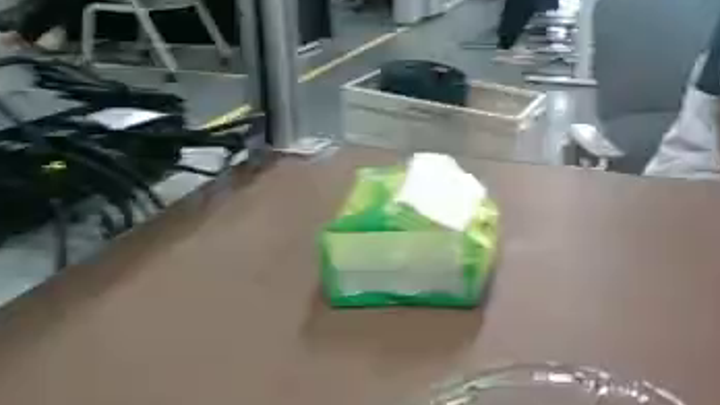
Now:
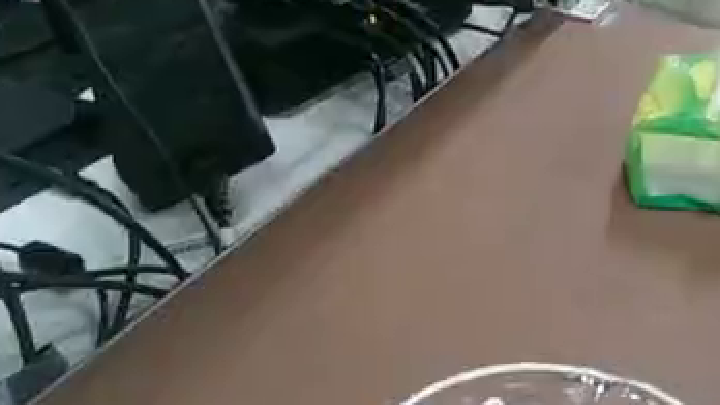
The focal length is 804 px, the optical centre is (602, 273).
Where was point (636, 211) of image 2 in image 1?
[333, 313]
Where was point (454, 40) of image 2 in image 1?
[158, 182]
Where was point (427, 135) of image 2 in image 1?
[112, 268]
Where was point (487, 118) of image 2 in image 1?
[185, 248]
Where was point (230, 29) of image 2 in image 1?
out of view
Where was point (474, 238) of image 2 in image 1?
[153, 357]
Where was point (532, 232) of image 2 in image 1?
[219, 343]
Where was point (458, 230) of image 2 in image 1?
[135, 351]
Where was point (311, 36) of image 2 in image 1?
out of view
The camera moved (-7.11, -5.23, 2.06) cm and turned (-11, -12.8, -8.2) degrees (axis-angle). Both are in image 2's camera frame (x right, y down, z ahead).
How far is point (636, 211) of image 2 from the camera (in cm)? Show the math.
In image 1: (333, 313)
Lens distortion: small
Corrected for the turn = (333, 313) rotated by (11, 12.8, 8.2) degrees = (528, 134)
Disparity in x = 528 - 636 = -108 px
Pixels from centre = 528 - 602 = -74 px
Depth = (focal length * move right - pixels from centre * move ahead) / disparity = (804 * (-7.11) - (-74) * 2.06) / (-108) = (-5716.44 - (-152.44)) / (-108) = -5564 / (-108) = 51.5 cm
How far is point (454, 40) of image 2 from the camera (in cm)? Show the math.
In image 1: (158, 182)
Lens distortion: small
Corrected for the turn = (158, 182) rotated by (11, 12.8, 8.2) degrees = (382, -13)
Disparity in x = 382 - 454 = -72 px
Pixels from centre = 382 - 602 = -220 px
Depth = (focal length * move right - pixels from centre * move ahead) / disparity = (804 * (-7.11) - (-220) * 2.06) / (-72) = (-5716.44 - (-453.2)) / (-72) = -5263.24 / (-72) = 73.1 cm
